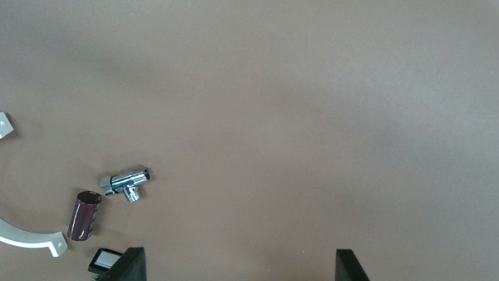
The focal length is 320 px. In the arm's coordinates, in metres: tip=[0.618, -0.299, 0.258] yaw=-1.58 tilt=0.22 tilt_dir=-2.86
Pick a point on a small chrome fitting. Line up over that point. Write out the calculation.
Small chrome fitting: pixel (125, 183)
Spot straight below the gripper: (238, 133)
Error right in the image ≈ -0.146 m
Error up in the image ≈ -0.055 m
Image right, in the arm's axes = (cos(yaw), sin(yaw)) = (cos(-1.58), sin(-1.58)) = (-0.009, -1.000)
Image up, in the arm's axes = (-sin(yaw), cos(yaw)) = (1.000, -0.009)
Move = error right · image right + error up · image up = -0.146 · (-0.009, -1.000) + (-0.055) · (1.000, -0.009) = (-0.054, 0.146) m
Target = tip + move = (0.618, -0.299) + (-0.054, 0.146) = (0.564, -0.153) m
Distance to move = √((-0.054)² + 0.146²) = 0.156 m
Lined up already (within 0.02 m)? 0.156 ≥ 0.02, so no
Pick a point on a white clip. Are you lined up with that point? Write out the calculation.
White clip: pixel (16, 233)
Spot straight below the gripper: (238, 133)
Error right in the image ≈ -0.308 m
Error up in the image ≈ -0.128 m
Image right, in the arm's axes = (cos(yaw), sin(yaw)) = (cos(-1.58), sin(-1.58)) = (-0.009, -1.000)
Image up, in the arm's axes = (-sin(yaw), cos(yaw)) = (1.000, -0.009)
Move = error right · image right + error up · image up = -0.308 · (-0.009, -1.000) + (-0.128) · (1.000, -0.009) = (-0.125, 0.309) m
Target = tip + move = (0.618, -0.299) + (-0.125, 0.309) = (0.493, 0.010) m
Distance to move = √((-0.125)² + 0.309²) = 0.333 m
Lined up (within 0.02 m)? 0.333 ≥ 0.02, so no
